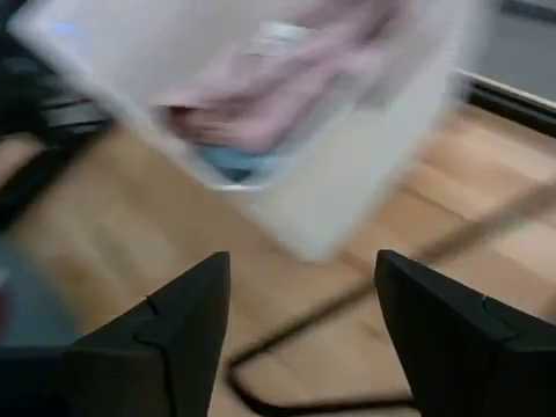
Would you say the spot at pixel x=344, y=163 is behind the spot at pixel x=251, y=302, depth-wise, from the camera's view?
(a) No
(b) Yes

a

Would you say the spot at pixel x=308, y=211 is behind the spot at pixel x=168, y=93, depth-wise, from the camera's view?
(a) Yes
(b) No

b

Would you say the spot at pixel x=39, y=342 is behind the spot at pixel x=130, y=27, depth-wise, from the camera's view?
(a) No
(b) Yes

a

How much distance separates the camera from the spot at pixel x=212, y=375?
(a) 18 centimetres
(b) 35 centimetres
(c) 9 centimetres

c

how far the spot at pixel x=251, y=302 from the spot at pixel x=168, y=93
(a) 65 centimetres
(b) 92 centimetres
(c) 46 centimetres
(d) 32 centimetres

d

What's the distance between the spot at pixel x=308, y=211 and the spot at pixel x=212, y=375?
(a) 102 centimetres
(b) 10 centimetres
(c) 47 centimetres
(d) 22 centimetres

d

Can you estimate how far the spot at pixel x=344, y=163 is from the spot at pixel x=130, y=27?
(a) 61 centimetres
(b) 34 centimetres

b

